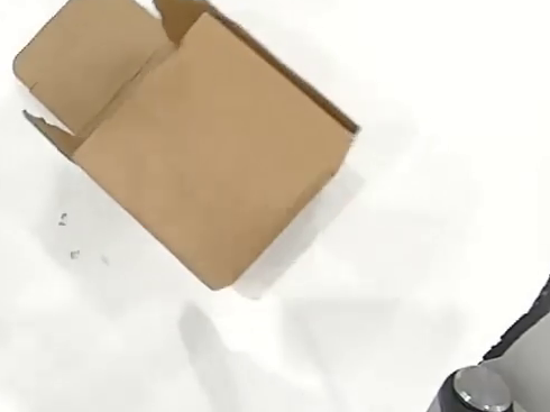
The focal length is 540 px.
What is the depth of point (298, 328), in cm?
27.9
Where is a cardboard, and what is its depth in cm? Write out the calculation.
Pixel: (183, 118)
Opposite edges: (106, 190), (248, 35)
Span in the image = sqrt((248 - 106)^2 + (190 - 35)^2) = 210 px
Actual span: about 8.4 cm
Distance = focal length * actual span / span in the image = 540 * 8.4 / 210 = 21.6 cm
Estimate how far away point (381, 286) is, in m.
0.276
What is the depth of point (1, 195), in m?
0.308
